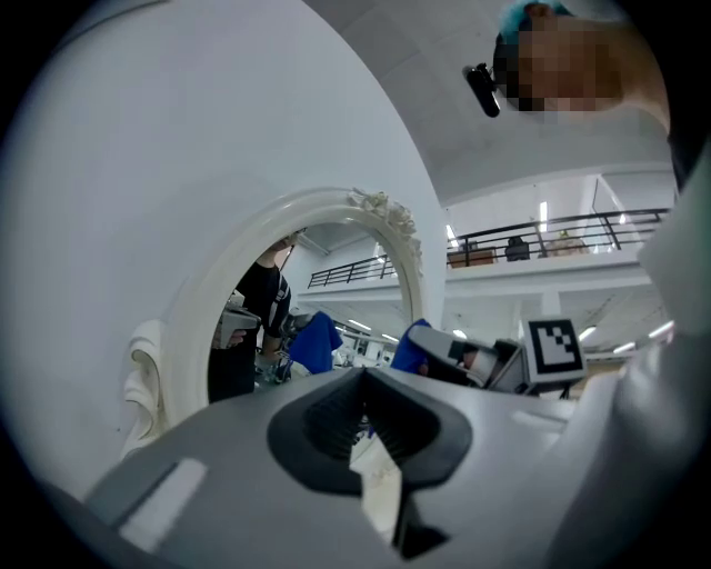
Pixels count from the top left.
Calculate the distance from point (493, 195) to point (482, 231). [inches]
The distance is about 48.6 inches.
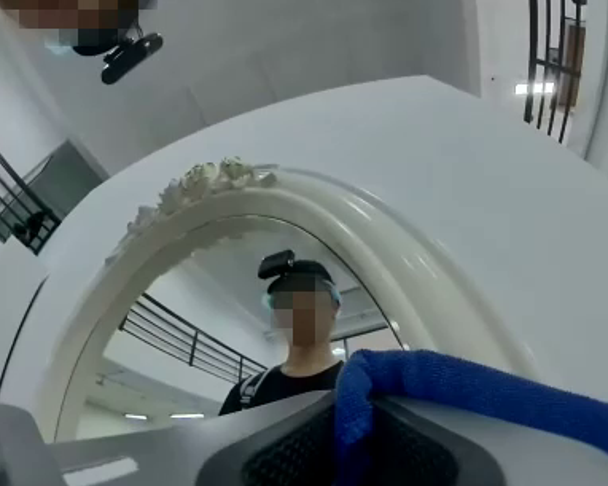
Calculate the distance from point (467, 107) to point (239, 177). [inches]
The distance is about 15.3 inches.
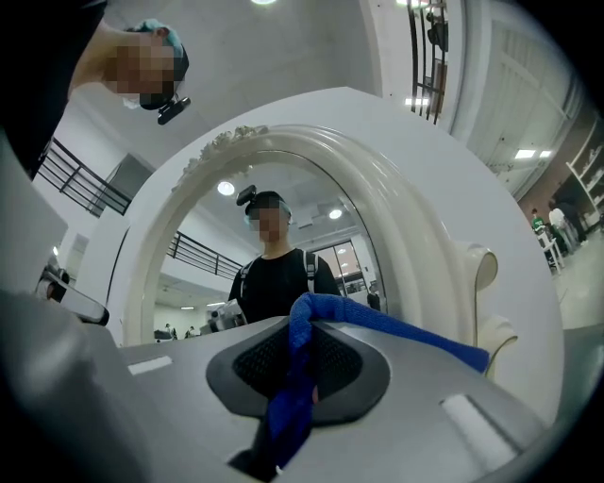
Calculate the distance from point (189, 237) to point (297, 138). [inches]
The distance is about 192.7 inches.
